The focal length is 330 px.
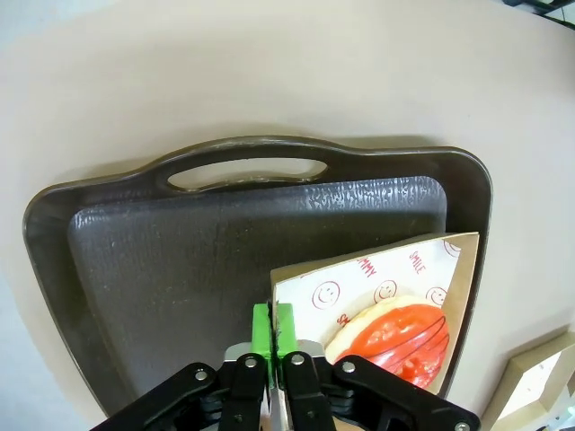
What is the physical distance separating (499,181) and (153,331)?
0.906 feet

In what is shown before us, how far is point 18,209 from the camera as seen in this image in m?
0.177

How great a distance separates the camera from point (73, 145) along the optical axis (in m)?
0.170

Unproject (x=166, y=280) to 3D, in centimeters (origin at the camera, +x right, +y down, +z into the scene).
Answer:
(-7.5, 3.8, 20.1)

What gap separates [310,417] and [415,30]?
20.7 centimetres

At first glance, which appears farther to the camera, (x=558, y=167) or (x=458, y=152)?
(x=558, y=167)

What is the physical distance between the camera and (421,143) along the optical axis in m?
0.190

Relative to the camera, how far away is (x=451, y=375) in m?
0.216

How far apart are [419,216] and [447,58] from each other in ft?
0.351

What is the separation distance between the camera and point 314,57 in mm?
169

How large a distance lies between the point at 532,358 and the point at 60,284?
43.5 cm

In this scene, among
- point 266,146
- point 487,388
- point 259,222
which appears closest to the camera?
point 266,146

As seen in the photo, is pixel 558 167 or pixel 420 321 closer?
pixel 420 321

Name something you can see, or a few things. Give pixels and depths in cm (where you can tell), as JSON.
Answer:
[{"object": "red donut", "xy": [401, 333], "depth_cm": 16.3}, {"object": "box wall", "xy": [359, 259]}]

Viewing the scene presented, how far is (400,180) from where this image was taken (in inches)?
7.55

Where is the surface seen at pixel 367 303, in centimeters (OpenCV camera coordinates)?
(4.7, 4.4, 17.1)

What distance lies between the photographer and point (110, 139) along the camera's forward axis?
0.171 meters

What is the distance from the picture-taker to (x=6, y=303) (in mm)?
199
